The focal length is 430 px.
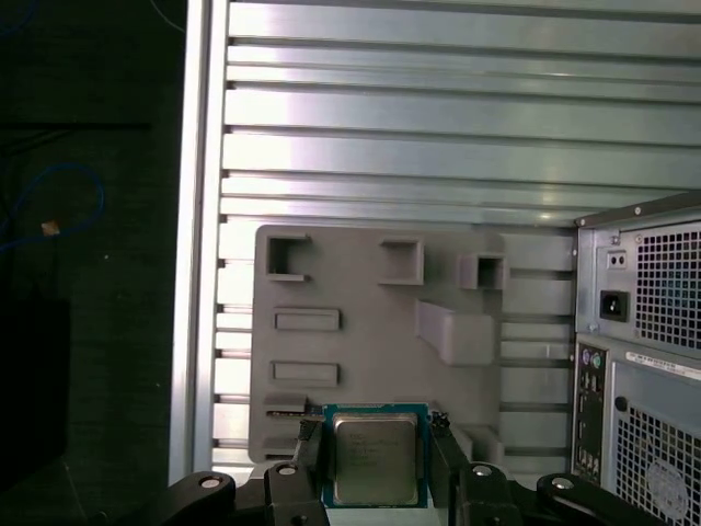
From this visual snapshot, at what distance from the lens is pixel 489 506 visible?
0.298 feet

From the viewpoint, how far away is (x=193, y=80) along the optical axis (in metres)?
0.39

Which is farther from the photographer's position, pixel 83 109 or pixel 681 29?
pixel 83 109

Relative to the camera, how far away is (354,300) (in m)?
0.38

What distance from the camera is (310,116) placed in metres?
0.39

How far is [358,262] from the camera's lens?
0.38 metres

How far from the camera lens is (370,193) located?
38.7 centimetres

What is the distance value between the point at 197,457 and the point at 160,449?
3.221 ft

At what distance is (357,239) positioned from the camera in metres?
0.38

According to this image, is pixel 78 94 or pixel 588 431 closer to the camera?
pixel 588 431

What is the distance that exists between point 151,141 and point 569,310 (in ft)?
3.93

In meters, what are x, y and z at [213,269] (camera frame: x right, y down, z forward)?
(-0.122, 0.001, 0.383)

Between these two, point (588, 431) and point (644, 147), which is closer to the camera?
point (588, 431)

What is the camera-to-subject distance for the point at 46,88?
121.7 cm

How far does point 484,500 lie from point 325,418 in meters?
0.07

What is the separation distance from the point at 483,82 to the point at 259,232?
24.3cm

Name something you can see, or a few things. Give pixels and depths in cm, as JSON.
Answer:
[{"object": "grey moulded tray", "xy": [362, 297], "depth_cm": 37.8}, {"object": "slatted metal table", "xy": [385, 109], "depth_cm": 38.8}, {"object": "open computer case", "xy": [647, 328], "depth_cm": 30.8}, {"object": "cpu", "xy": [376, 468], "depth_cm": 14.9}]

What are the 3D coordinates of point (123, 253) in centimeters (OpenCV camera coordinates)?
(-64.5, -4.2, 121.9)
